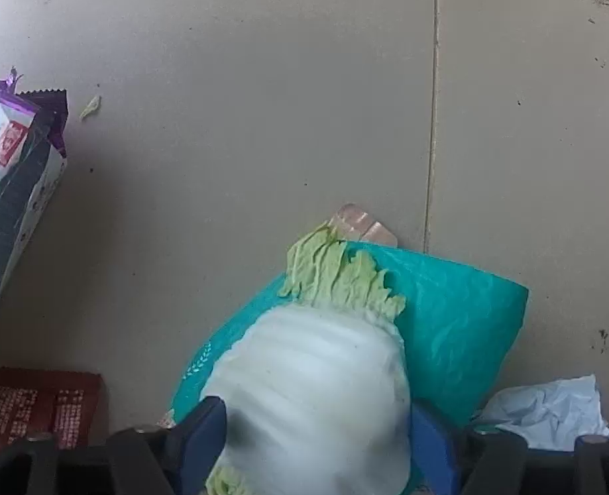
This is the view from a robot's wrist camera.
sensor-to-point (250,182) distance	227 millimetres
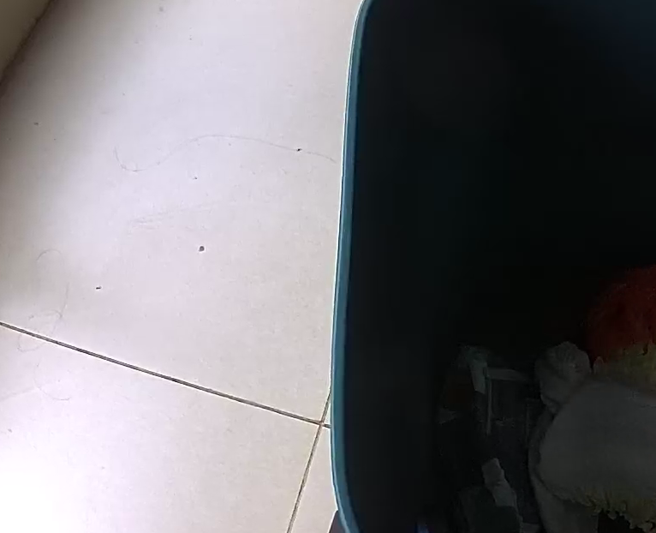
sensor-to-point (86,466) distance	434 millimetres
